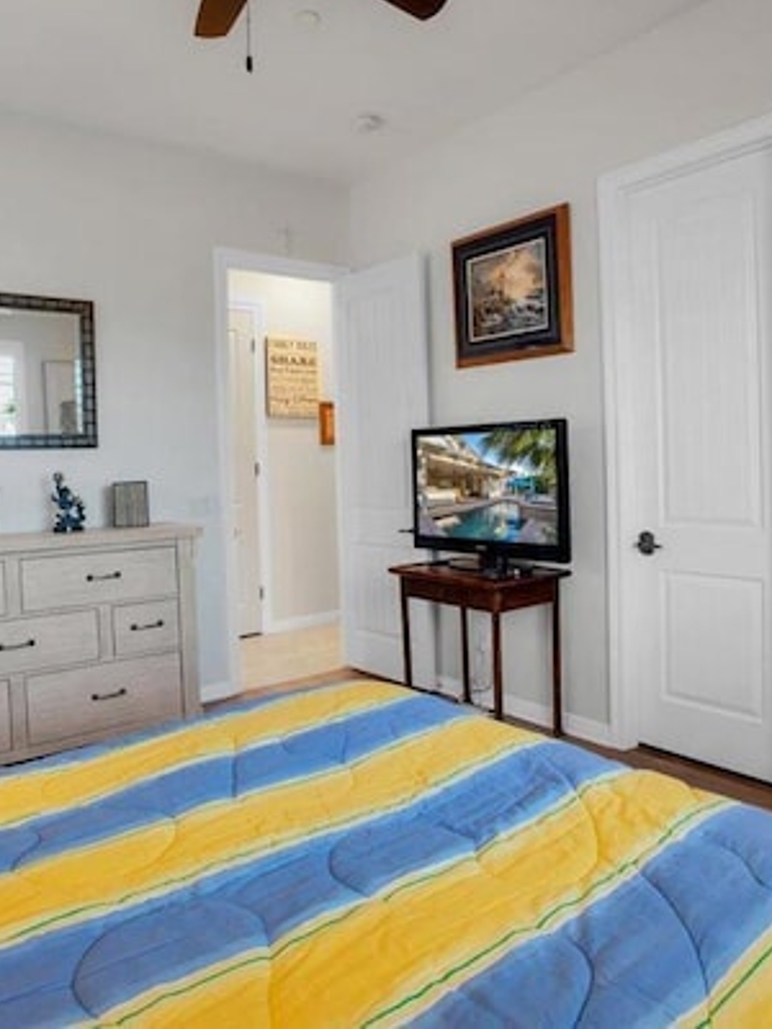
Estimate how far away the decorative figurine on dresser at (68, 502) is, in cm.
342.0
